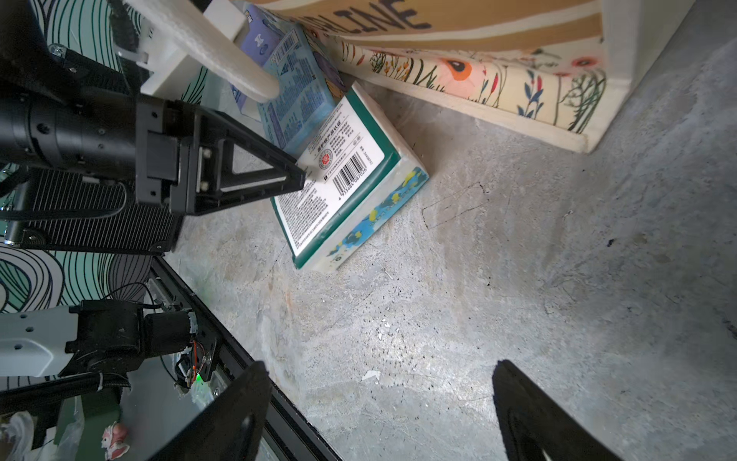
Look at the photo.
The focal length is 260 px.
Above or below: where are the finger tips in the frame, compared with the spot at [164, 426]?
above
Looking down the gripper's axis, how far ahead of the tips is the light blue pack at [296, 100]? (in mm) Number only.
241
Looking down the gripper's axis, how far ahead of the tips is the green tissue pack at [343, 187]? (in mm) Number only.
144
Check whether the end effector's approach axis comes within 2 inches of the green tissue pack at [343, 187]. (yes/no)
yes
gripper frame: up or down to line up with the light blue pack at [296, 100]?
up
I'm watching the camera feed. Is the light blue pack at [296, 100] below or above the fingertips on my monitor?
above
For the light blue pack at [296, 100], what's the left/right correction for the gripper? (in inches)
3.4 left
